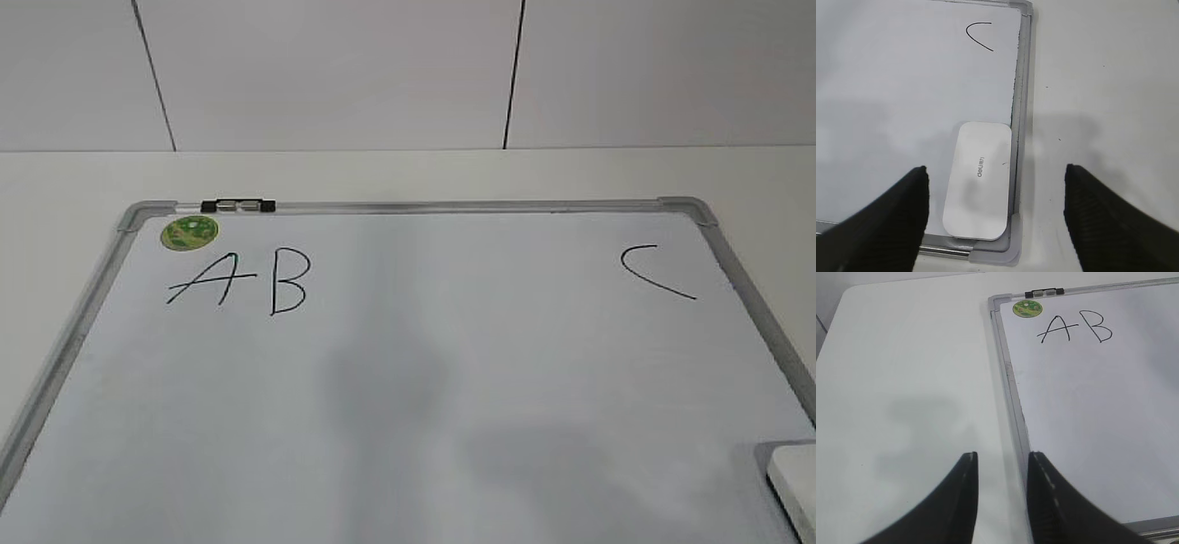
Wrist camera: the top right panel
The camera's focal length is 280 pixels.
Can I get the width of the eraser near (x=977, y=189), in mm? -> ~61 millimetres
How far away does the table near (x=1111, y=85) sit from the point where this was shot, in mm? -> ~420 millimetres
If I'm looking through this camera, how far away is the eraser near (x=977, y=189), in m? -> ~0.273 metres
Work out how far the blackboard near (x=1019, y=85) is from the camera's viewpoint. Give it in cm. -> ~40.6 centimetres
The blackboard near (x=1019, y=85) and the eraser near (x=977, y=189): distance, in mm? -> ~187 millimetres
